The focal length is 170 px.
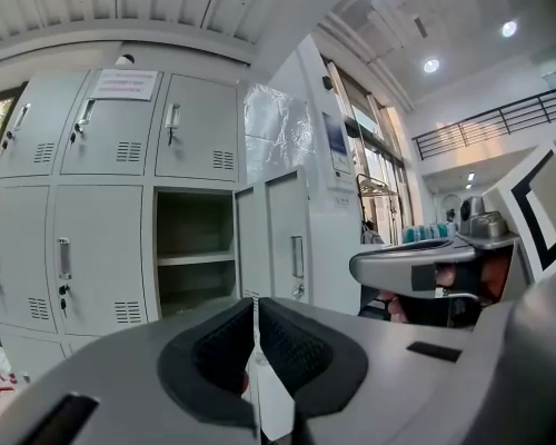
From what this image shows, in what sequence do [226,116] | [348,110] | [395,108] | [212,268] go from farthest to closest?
[395,108] → [348,110] → [212,268] → [226,116]

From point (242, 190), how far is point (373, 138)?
12.440ft

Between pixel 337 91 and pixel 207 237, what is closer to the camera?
pixel 207 237

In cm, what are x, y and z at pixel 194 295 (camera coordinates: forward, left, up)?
(66.8, 37.2, -33.7)

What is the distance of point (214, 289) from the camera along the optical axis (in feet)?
2.47

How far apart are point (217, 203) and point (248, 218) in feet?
1.27

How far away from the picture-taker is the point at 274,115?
2.351 ft

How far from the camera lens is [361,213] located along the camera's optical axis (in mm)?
1838

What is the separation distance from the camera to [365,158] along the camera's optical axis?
276.2cm

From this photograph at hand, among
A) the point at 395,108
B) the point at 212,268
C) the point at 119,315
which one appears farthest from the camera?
the point at 395,108

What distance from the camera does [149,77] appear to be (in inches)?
13.98

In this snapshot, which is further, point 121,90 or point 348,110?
point 348,110

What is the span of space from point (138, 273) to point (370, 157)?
3734 millimetres

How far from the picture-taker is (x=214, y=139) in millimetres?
485

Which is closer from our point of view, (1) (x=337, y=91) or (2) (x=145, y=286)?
(2) (x=145, y=286)

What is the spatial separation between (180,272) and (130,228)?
17.46 inches

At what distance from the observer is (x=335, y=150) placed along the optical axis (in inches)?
65.88

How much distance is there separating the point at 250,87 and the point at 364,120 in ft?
12.27

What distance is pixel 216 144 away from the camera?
487 millimetres

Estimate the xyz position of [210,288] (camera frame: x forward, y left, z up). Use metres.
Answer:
(0.766, 0.330, -0.337)

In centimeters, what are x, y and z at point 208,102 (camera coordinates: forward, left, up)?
(48.0, 23.3, 42.5)

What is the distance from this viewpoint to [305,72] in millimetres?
1681

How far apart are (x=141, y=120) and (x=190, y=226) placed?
1.734ft
